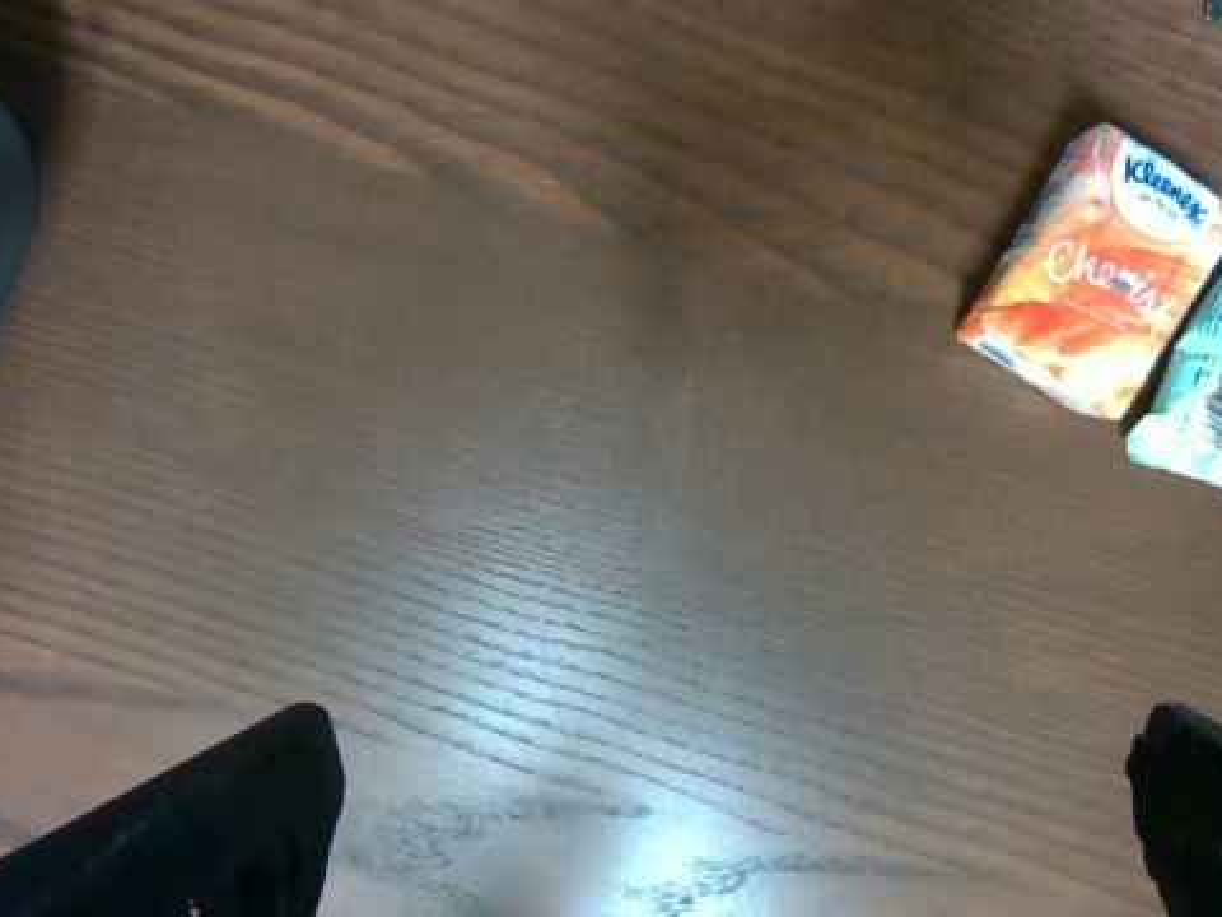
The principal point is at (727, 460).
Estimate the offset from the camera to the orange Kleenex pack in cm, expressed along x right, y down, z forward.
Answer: (11.6, -6.6, 24.0)
